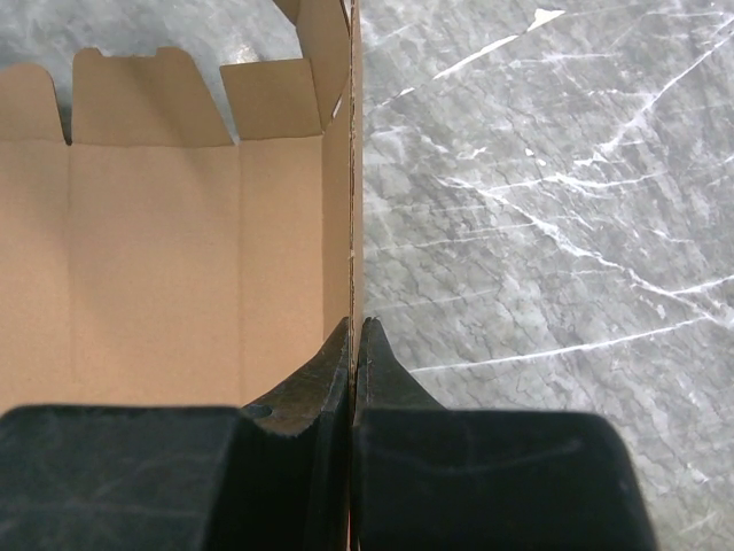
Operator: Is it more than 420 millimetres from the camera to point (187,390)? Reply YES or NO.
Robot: NO.
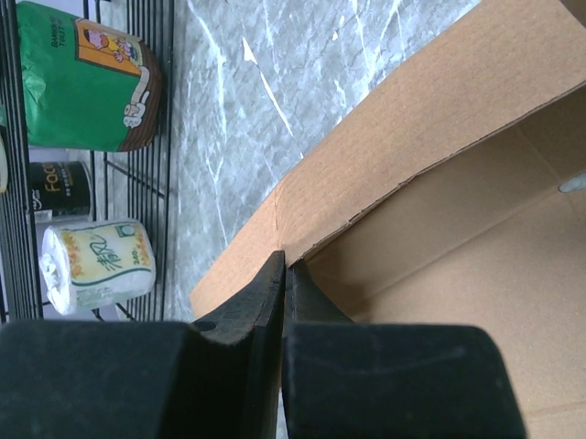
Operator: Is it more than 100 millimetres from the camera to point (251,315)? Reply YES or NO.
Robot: NO.
